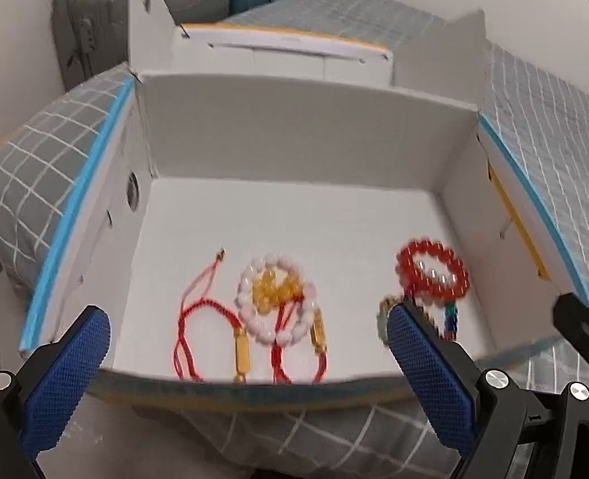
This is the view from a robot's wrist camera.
Check whether the distance from the camera to the open white box near column 306, row 139 is below 0.6 m.
[1] Yes
[2] No
=> 1
Depth reading at pixel column 451, row 249?
[1] 0.338 m
[2] 0.155 m
=> 1
is pixel column 105, row 226 nearer to camera compared to pixel column 346, row 46
[1] No
[2] Yes
=> 2
Let me know the depth of pixel column 165, row 198.
[1] 0.484 m
[2] 0.315 m
=> 2
